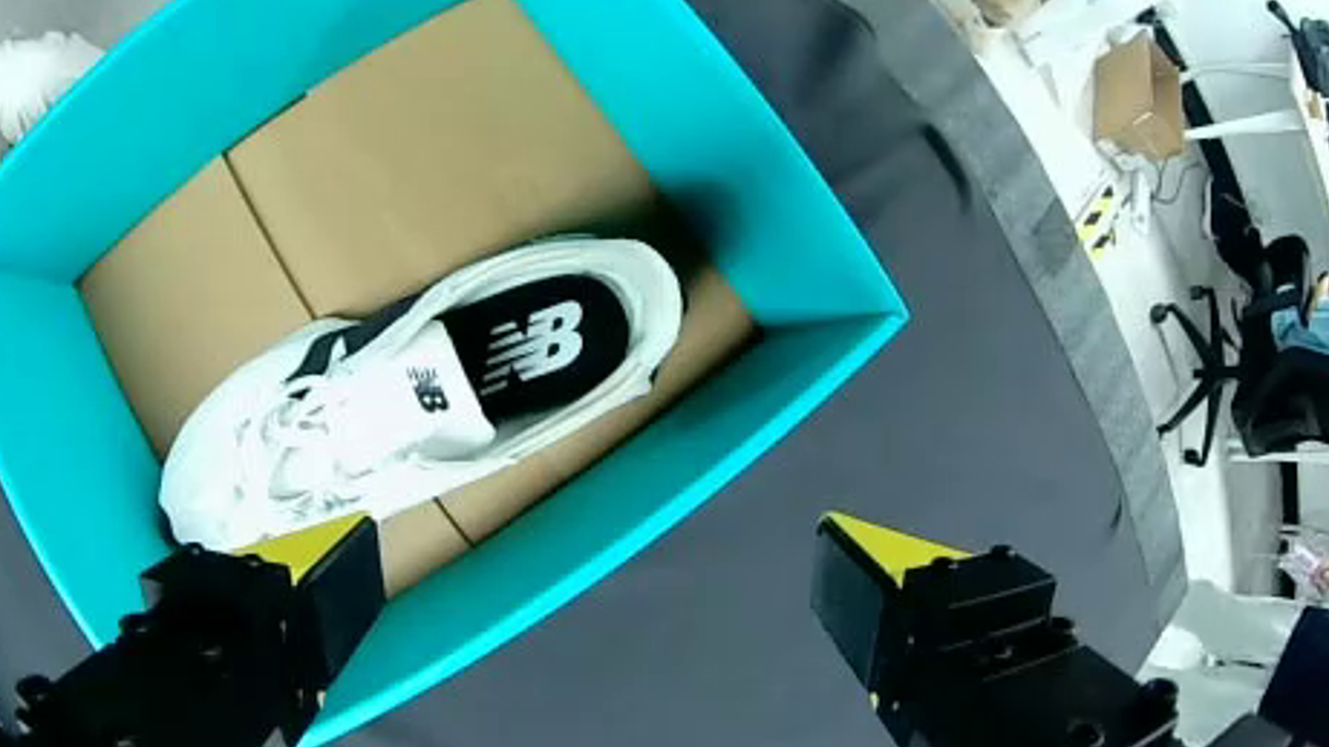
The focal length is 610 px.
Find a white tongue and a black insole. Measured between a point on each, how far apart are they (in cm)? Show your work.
White tongue: pixel (413, 399), depth ≈ 23.1 cm
Black insole: pixel (540, 341), depth ≈ 29.1 cm
Offset across the image ≈ 4.9 cm
Depth offset = 29.1 − 23.1 = 6.0 cm
Straight-line distance = √(offset across the image² + depth offset²) = √(4.9² + 6.0²) = 7.7 cm
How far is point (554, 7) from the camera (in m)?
0.32
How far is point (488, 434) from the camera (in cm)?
23.4
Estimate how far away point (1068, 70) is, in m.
1.39
